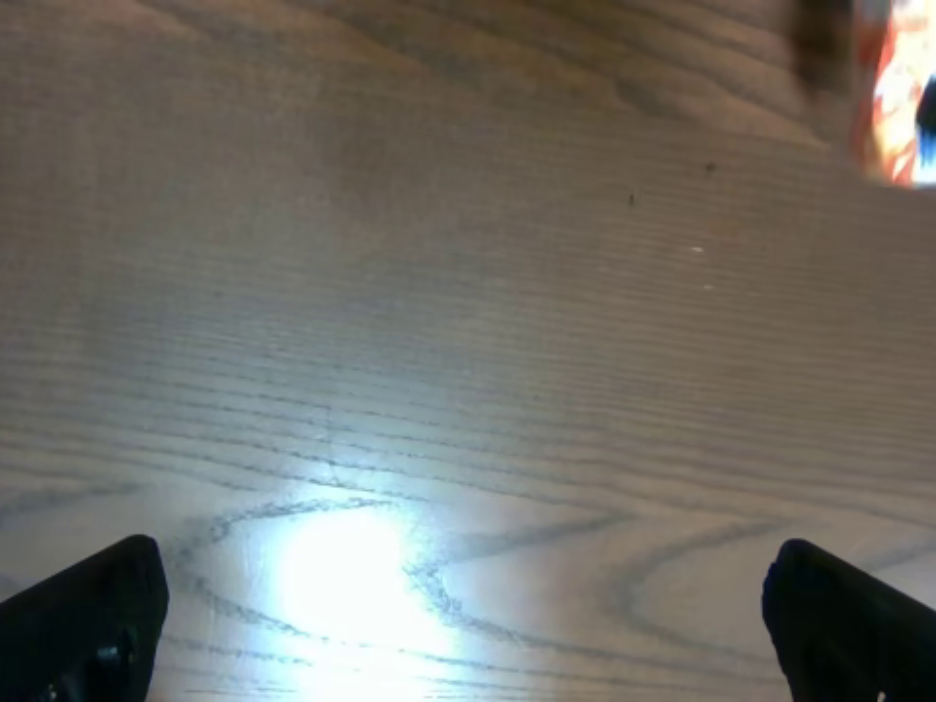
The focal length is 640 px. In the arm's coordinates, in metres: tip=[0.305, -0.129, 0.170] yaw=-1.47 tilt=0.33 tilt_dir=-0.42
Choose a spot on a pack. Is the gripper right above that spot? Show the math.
Pack: pixel (913, 94)
Spot straight below the gripper: (386, 361)
Error right in the picture ≈ 0.170 m
Error up in the picture ≈ 0.100 m
Picture right, in the arm's axes = (cos(yaw), sin(yaw)) = (cos(-1.47), sin(-1.47)) = (0.101, -0.995)
Picture up, in the arm's axes = (-sin(yaw), cos(yaw)) = (0.995, 0.101)
Move = error right · picture right + error up · picture up = 0.170 · (0.101, -0.995) + 0.100 · (0.995, 0.101) = (0.117, -0.159) m
Target = tip + move = (0.305, -0.129) + (0.117, -0.159) = (0.422, -0.288) m
Length of the move = √(0.117² + (-0.159)²) = 0.197 m
Lined up (within 0.02 m)? 0.197 ≥ 0.02, so no
